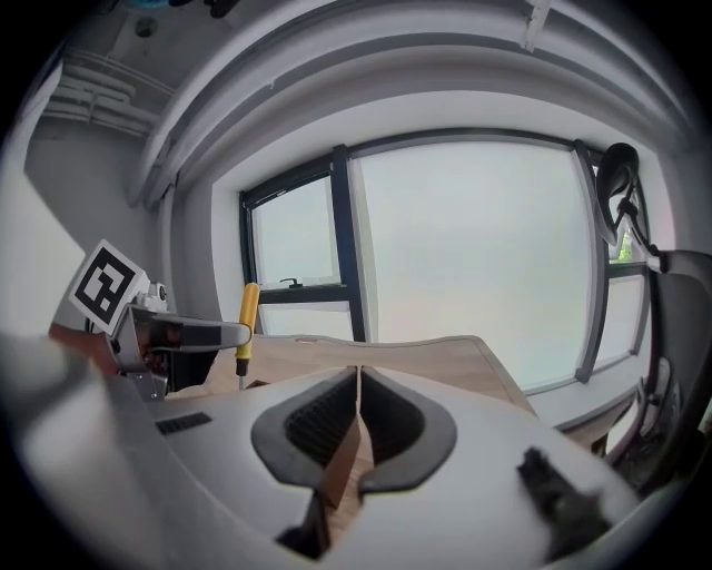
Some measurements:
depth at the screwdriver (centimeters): 17.4
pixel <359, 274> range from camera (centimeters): 94.8
